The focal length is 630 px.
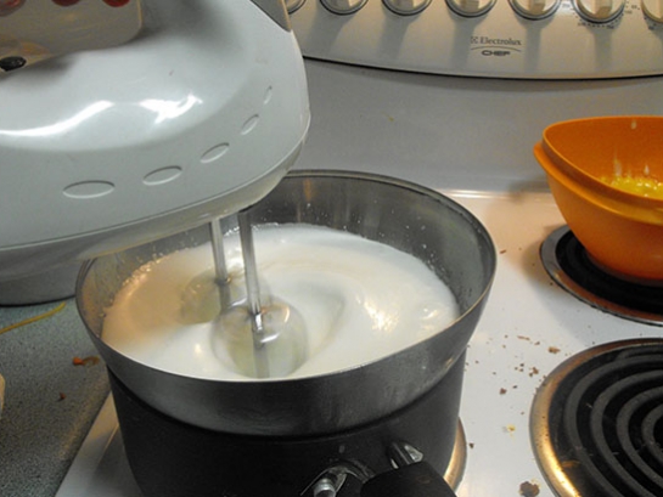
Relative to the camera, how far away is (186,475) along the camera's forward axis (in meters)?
0.31

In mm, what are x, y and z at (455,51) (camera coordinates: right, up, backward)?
(108, 172, -550)

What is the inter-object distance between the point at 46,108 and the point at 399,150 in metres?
0.45

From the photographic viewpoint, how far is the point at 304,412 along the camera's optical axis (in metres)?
0.27

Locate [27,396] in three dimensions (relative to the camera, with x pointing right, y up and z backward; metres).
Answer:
(-0.21, -0.10, -0.44)

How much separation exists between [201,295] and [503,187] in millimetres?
351

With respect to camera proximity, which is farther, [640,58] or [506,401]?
[640,58]

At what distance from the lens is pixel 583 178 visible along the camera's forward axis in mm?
487

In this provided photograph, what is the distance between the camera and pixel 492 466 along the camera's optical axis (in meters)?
0.37

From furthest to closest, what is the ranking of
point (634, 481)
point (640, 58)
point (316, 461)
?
point (640, 58) > point (634, 481) > point (316, 461)

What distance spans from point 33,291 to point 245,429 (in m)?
0.31

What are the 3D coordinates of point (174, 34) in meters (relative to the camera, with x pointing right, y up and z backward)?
(-0.06, 0.08, -0.25)

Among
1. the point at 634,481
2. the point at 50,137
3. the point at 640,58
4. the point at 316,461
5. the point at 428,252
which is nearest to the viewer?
the point at 50,137

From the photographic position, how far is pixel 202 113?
233mm

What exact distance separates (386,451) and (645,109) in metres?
0.46

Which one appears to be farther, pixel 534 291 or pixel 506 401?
pixel 534 291

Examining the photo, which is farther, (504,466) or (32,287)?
(32,287)

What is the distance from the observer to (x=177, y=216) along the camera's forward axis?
0.24 meters

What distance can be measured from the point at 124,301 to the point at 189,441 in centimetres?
14

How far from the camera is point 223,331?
0.39m

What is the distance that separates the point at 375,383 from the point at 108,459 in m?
0.20

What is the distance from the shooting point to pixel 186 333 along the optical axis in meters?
0.38

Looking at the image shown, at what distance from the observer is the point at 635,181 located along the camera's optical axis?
23.5 inches
